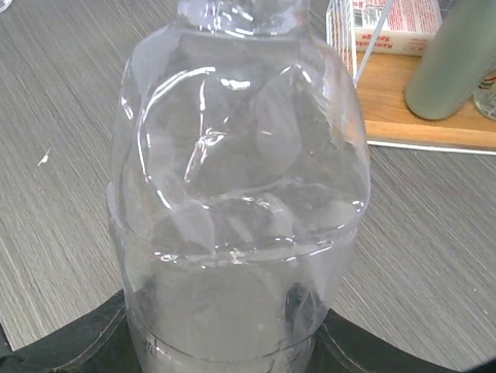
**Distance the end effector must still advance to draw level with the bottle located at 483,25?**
268 mm.

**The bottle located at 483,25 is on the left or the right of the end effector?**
Right.

